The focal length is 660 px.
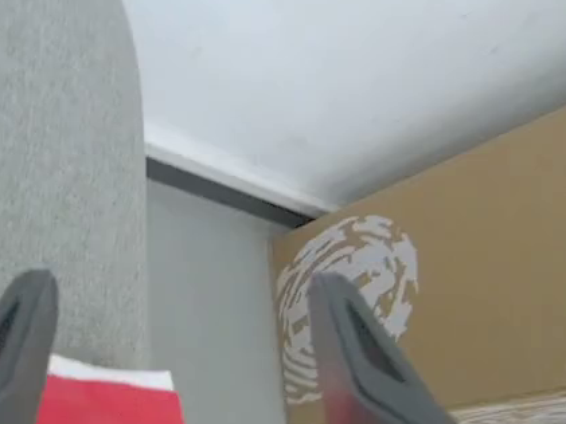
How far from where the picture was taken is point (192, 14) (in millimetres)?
558

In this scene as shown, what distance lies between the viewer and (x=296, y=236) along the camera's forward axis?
33.57 inches

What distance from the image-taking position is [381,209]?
76.1cm

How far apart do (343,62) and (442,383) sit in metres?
0.312

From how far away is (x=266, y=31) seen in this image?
22.96 inches

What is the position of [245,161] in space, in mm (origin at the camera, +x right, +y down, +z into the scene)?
(-43, -55, 741)

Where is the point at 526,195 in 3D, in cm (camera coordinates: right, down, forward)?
(21.8, -1.4, 64.0)

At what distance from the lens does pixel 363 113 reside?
690mm

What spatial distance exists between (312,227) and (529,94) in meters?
0.279

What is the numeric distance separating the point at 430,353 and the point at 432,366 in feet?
0.042

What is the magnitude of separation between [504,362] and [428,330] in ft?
0.277

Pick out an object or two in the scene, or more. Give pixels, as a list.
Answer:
- grey floor (215, 289)

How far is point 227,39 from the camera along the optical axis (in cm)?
58.7

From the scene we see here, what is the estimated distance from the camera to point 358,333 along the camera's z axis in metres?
0.096

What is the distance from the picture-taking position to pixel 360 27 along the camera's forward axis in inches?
23.21
